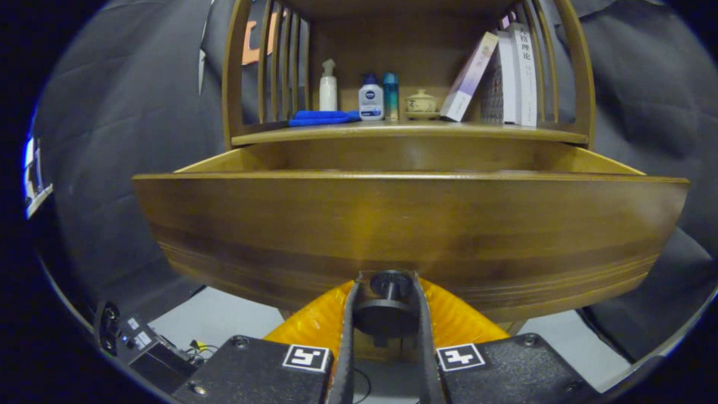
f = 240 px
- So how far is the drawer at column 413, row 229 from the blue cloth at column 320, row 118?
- Close to 16.3 inches.
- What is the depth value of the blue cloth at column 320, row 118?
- Its depth is about 18.5 inches.
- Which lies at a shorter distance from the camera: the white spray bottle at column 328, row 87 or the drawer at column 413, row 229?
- The drawer is in front.
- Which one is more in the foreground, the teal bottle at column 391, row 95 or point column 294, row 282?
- Point column 294, row 282, by the look of it.
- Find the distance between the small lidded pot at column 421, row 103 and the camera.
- It's roughly 18.8 inches from the lens.
